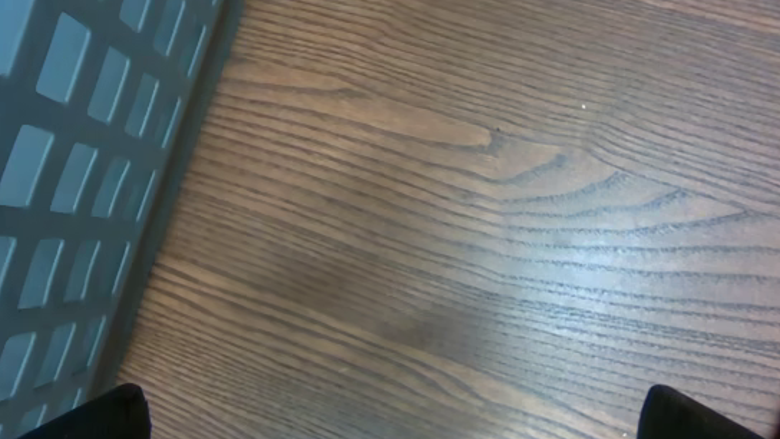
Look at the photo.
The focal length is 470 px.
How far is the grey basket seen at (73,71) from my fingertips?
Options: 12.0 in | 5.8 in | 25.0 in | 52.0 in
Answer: 5.8 in
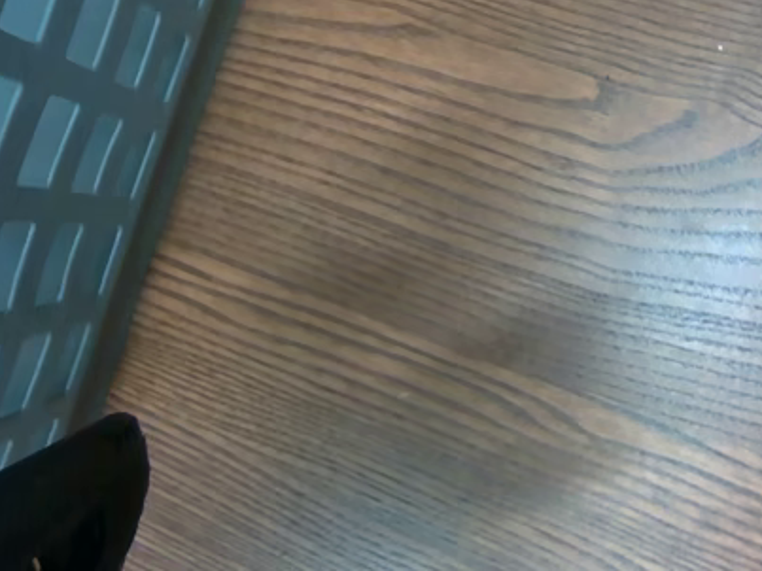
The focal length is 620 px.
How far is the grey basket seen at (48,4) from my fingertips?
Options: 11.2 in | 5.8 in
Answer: 5.8 in
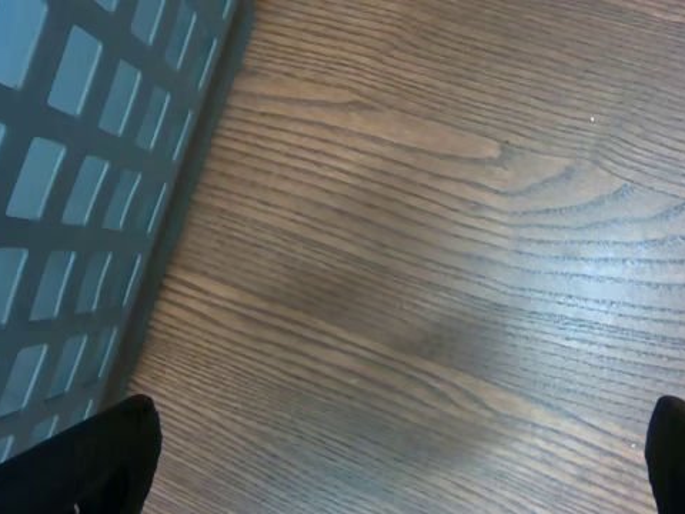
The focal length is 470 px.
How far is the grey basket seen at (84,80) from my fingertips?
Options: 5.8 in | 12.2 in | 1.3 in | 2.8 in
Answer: 5.8 in
